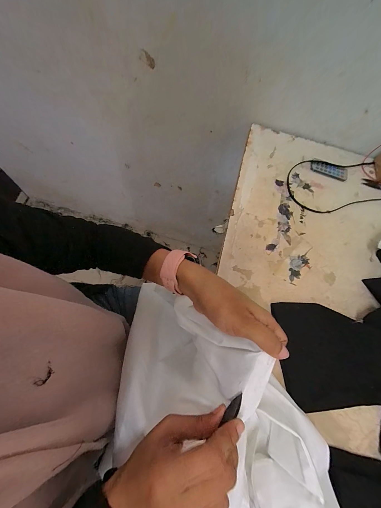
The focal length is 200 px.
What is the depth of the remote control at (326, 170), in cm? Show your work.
Edge pixels: (310, 165), (347, 176)
Physical size across the view: about 9.1 cm
Size in pixels = sqrt((347 - 310)^2 + (176 - 165)^2) = 39 px
Distance = focal length * physical size / size in pixels = 200 * 9.1 / 39 = 46.7 cm
